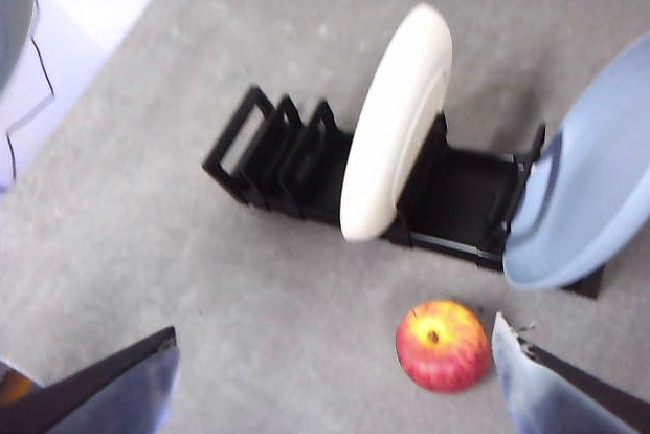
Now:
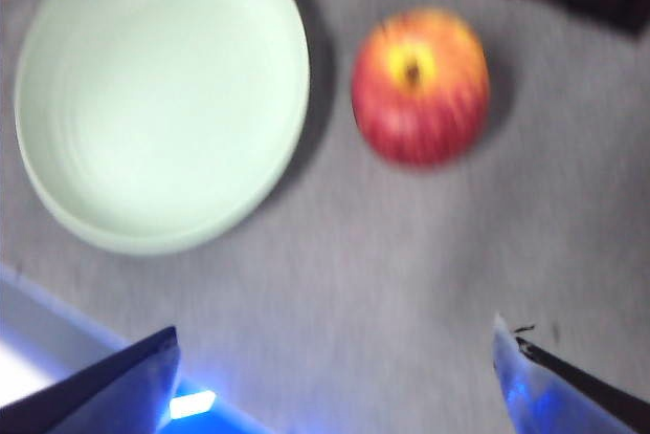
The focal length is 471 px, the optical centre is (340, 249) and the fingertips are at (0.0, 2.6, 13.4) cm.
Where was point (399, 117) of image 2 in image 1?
[425, 364]
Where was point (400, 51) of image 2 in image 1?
[424, 326]
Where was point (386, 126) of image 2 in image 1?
[418, 368]
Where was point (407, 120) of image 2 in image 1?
[431, 365]
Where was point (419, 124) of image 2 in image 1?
[438, 367]
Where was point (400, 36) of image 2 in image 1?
[423, 317]
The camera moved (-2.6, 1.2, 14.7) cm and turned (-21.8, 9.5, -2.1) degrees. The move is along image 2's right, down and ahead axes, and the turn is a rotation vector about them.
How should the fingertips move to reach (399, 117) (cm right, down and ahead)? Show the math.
Match in image 1: (425, 364)
Lens distortion: small
Without the rotation = (425, 364) rotated by (21.8, -9.5, 2.1) degrees = (343, 183)
Parallax in y = 183 - 117 = 66 px
Pixels from centre = 183 - 249 = -66 px
Depth = (focal length * move down - pixels from centre * move ahead) / parallax = (471 * 1.2 - (-66) * 14.7) / 66 = (565.2 - (-970.2)) / 66 = 1535.4 / 66 = 23.3 cm
Right of the camera = (x - centre x) * depth / focal length = (399 - 340) * 23.3 / 471 = 2.9 cm
Down from the camera = (y - centre y) * depth / focal length = (117 - 249) * 23.3 / 471 = -6.5 cm
Offset = (right, down, depth) - fingertips = (2.9, -6.5, 23.3) - (0.0, 2.6, 13.4) = (2.9, -9.1, 9.9) cm
Between the fingers? no
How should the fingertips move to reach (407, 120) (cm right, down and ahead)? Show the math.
Match in image 1: (431, 365)
Lens distortion: small
Without the rotation = (431, 365) rotated by (21.8, -9.5, 2.1) degrees = (349, 184)
Parallax in y = 184 - 120 = 64 px
Pixels from centre = 184 - 249 = -65 px
Depth = (focal length * move down - pixels from centre * move ahead) / parallax = (471 * 1.2 - (-65) * 14.7) / 64 = (565.2 - (-955.5)) / 64 = 1520.7 / 64 = 23.8 cm
Right of the camera = (x - centre x) * depth / focal length = (407 - 340) * 23.8 / 471 = 3.4 cm
Down from the camera = (y - centre y) * depth / focal length = (120 - 249) * 23.8 / 471 = -6.5 cm
Offset = (right, down, depth) - fingertips = (3.4, -6.5, 23.8) - (0.0, 2.6, 13.4) = (3.4, -9.1, 10.4) cm
Between the fingers? no
